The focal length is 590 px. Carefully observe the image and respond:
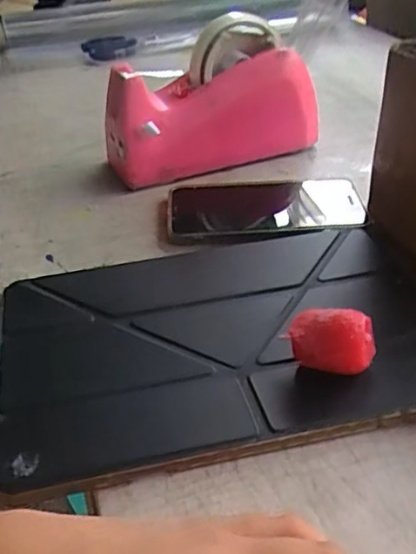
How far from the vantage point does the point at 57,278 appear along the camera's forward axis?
1.357 feet

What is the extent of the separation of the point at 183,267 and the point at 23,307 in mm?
112

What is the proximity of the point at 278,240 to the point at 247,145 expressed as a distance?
0.164 meters

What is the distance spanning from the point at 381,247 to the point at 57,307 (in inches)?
9.59

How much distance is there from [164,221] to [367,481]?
0.274m

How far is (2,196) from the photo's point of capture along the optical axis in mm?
546

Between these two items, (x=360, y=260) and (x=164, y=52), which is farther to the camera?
(x=164, y=52)

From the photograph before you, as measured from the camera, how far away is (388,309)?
0.385 meters

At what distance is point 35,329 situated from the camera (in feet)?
1.214

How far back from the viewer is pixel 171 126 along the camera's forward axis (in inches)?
20.83

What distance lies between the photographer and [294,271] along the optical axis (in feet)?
1.340

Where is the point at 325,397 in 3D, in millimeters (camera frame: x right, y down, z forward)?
(63, 64, 312)

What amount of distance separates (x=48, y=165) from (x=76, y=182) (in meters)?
0.049

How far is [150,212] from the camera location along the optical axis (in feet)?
1.658

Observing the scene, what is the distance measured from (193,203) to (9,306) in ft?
0.720

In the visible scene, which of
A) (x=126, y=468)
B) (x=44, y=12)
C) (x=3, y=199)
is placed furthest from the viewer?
(x=44, y=12)

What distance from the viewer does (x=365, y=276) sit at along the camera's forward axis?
414 millimetres

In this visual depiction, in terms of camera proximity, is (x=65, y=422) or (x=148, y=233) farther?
(x=148, y=233)

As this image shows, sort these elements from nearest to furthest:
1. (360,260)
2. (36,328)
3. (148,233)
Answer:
(36,328) → (360,260) → (148,233)

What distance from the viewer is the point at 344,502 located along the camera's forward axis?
0.275 m

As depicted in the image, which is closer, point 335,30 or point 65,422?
point 65,422

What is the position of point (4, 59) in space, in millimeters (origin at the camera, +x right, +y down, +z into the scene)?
(-295, -315, 868)

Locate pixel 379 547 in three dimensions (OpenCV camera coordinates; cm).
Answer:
(7.5, 11.9, 25.6)
